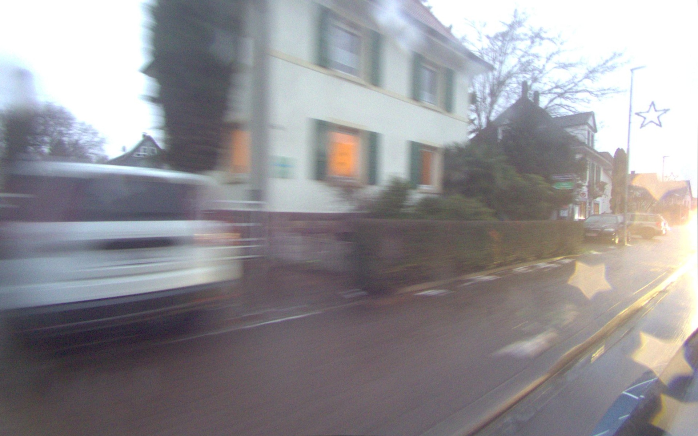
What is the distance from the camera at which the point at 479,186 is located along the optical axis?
41.3ft

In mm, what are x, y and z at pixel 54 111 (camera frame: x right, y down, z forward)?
(-9923, -3370, 12362)

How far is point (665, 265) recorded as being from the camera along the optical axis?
9930mm

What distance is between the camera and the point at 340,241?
681 centimetres

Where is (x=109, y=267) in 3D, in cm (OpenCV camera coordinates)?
(-185, 41, 284)

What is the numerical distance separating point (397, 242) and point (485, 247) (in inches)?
114

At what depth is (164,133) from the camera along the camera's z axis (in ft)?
25.0

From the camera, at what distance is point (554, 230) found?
1041 centimetres

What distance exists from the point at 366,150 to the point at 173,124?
5.37 meters

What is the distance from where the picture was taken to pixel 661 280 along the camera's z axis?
7643mm

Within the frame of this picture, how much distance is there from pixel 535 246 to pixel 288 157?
22.2 feet

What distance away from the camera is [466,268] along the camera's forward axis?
715 centimetres

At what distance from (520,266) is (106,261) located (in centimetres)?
831

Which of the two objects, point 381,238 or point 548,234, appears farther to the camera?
point 548,234

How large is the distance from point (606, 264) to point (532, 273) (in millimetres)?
2195

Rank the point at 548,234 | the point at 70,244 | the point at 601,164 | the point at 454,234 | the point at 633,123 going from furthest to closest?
the point at 601,164, the point at 633,123, the point at 548,234, the point at 454,234, the point at 70,244

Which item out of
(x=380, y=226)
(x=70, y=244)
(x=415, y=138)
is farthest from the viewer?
(x=415, y=138)

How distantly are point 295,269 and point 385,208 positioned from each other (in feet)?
7.48

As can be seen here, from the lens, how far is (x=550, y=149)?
17.6 m

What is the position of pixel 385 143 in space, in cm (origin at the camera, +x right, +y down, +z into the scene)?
(130, -213, 1131)

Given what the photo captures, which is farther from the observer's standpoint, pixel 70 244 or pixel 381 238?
pixel 381 238

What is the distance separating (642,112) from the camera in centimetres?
1714

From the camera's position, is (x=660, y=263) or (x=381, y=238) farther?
(x=660, y=263)
